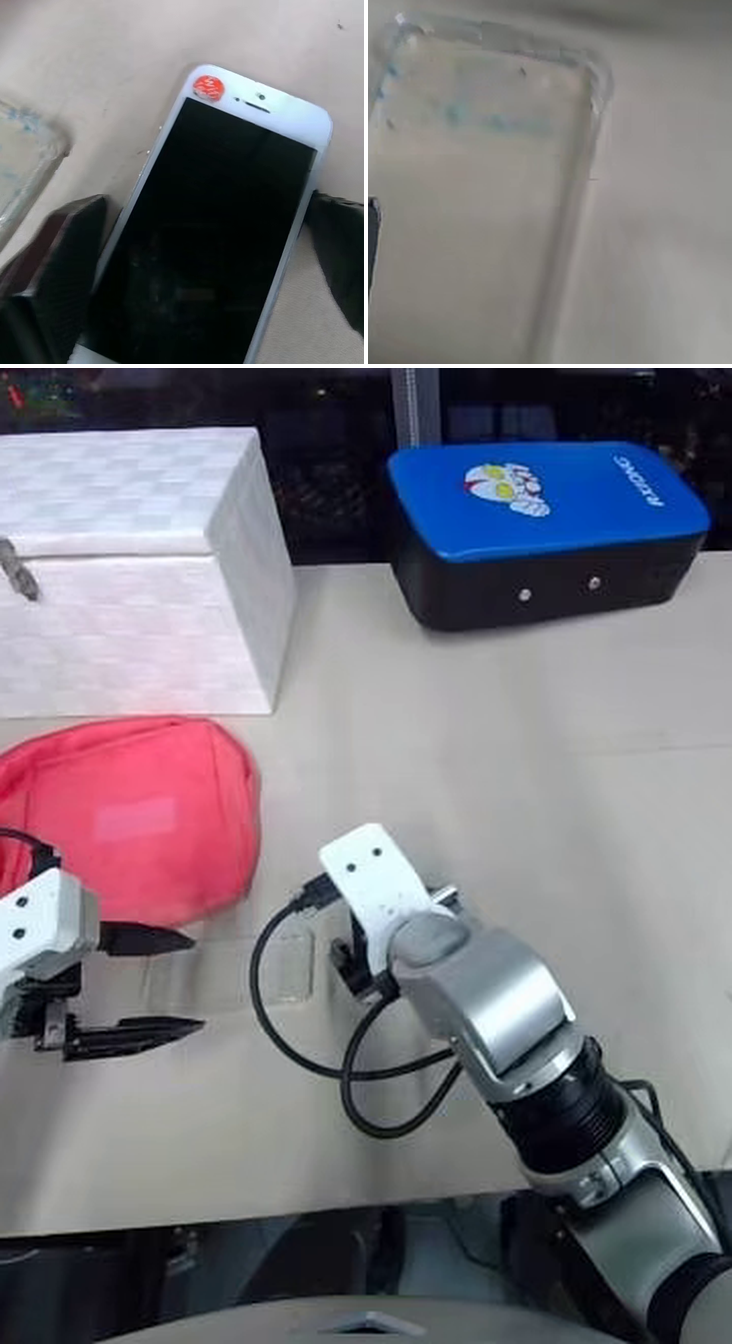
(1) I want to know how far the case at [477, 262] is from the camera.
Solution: About 5.9 inches
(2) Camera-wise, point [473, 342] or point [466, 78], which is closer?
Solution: Point [473, 342]
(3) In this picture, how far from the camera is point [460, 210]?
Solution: About 6.1 inches
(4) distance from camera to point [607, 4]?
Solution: About 7.1 inches
